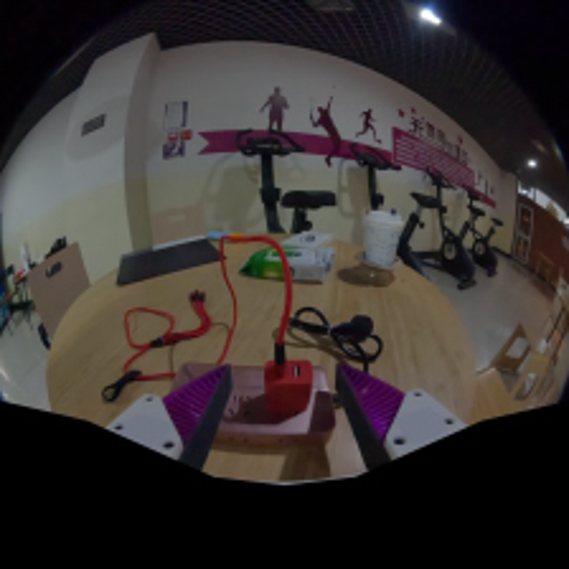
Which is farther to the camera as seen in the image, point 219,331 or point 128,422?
point 219,331

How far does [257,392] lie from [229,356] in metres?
0.096

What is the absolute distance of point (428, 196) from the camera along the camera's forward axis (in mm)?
1397

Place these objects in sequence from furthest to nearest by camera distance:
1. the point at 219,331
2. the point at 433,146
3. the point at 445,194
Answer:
1. the point at 445,194
2. the point at 433,146
3. the point at 219,331

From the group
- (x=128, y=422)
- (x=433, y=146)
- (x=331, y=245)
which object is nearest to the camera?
(x=128, y=422)

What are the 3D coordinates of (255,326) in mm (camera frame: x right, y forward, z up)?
(-45, 335, -66)

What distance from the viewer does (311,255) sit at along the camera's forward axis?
50.0cm

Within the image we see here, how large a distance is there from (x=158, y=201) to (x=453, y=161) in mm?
4219

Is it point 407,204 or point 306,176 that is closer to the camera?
point 306,176

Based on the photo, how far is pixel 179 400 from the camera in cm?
9.3

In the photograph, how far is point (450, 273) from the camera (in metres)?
2.357

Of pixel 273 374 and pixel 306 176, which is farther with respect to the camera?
pixel 306 176

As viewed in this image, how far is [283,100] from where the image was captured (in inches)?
61.92

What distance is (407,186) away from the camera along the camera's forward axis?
2.349 meters

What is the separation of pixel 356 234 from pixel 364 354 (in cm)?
240.1

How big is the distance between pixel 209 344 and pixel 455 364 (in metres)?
0.368

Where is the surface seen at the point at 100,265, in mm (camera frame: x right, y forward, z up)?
(-1437, 1268, 141)

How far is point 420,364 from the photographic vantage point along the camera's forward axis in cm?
25.1

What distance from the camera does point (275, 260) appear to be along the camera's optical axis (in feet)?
1.580

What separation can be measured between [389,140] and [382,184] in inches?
23.56

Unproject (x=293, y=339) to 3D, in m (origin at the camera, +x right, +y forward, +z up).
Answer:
(0.013, 0.311, -0.080)

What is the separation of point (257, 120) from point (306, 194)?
126.2cm

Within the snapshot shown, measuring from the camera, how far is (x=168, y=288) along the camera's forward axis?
438mm
